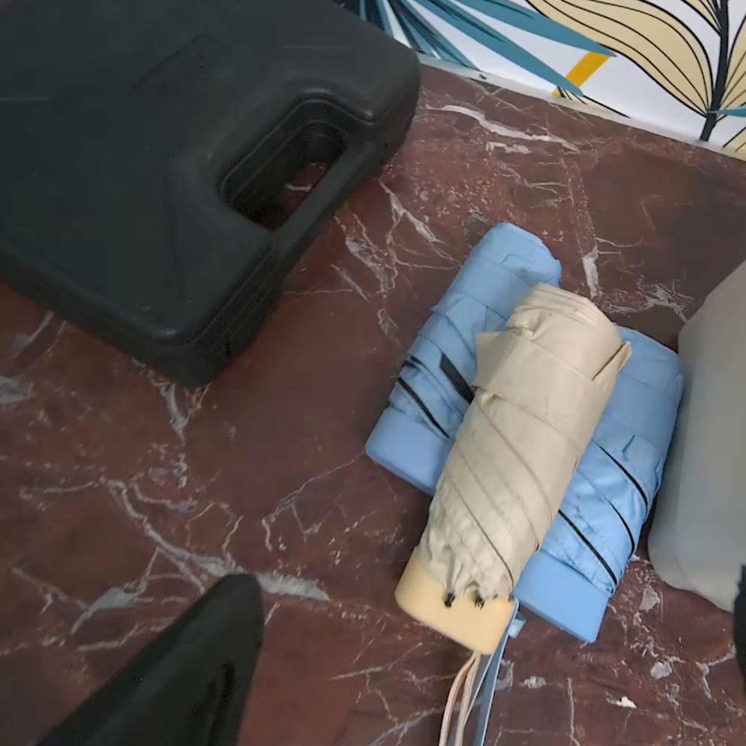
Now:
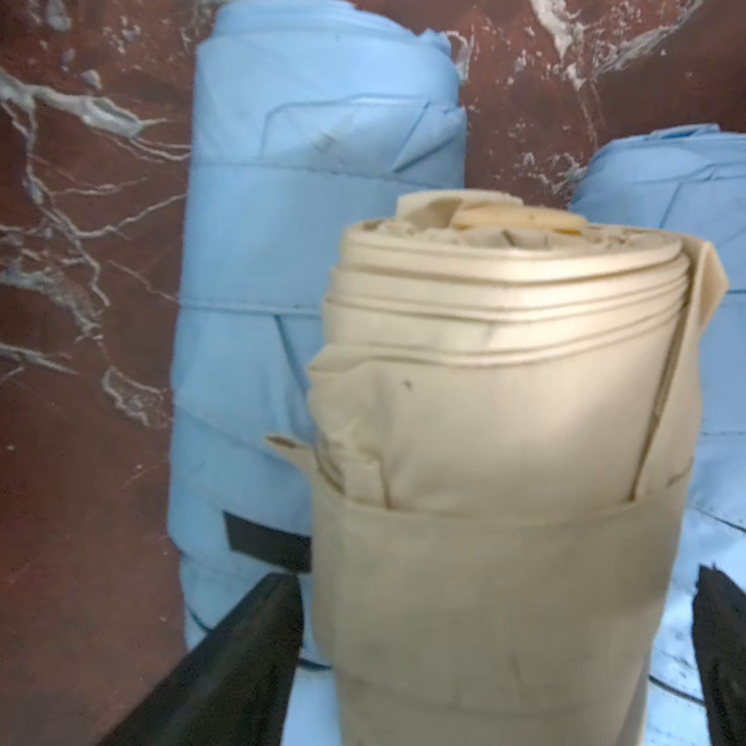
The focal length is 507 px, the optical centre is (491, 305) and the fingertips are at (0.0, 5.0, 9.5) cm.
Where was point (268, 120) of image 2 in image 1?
[506, 257]
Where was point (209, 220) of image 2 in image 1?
[473, 273]
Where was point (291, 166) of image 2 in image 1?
[511, 272]
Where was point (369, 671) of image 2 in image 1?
[504, 390]
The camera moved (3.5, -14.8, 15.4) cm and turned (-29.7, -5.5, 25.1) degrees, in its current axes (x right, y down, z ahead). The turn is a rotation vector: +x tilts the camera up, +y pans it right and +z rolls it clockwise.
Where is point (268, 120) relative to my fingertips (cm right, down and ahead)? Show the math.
Match in image 1: (506, 257)
Lens distortion: small
Without the rotation = (506, 257) rotated by (29.7, 5.5, -25.1) degrees = (470, -57)
Parallax in x = 470 - 268 = 202 px
Pixels from centre = 470 - 491 = -21 px
Depth = (focal length · move right - pixels from centre · move ahead) / parallax = (507 · 3.5 - (-21) · 15.4) / 202 = (1774.5 - (-323.4)) / 202 = 2097.9 / 202 = 10.4 cm
Right of the camera ≈ -4.5 cm
Down from the camera ≈ -3.5 cm
From the fingertips = (right, down, depth) - fingertips = (-4.5, -3.5, 10.4) - (0.0, 5.0, 9.5) = (-4.5, -8.5, 0.9) cm
Is that point where the fingertips would close? no
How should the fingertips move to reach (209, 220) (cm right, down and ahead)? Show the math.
Match in image 1: (473, 273)
Lens distortion: small
Without the rotation = (473, 273) rotated by (29.7, 5.5, -25.1) degrees = (443, -16)
Parallax in y = -16 - 220 = -236 px
Pixels from centre = -16 - 305 = -321 px
Depth = (focal length · move down - pixels from centre · move ahead) / parallax = (507 · (-14.8) - (-321) · 15.4) / (-236) = (-7503.6 - (-4943.4)) / (-236) = -2560.2 / (-236) = 10.8 cm
Right of the camera = (x - centre x) · depth / focal length = (209 - 491) · 10.8 / 507 = -6.0 cm
Down from the camera = (y - centre y) · depth / focal length = (220 - 305) · 10.8 / 507 = -1.8 cm
From the fingertips = (right, down, depth) - fingertips = (-6.0, -1.8, 10.8) - (0.0, 5.0, 9.5) = (-6.0, -6.8, 1.3) cm
Is that point where the fingertips would close? no
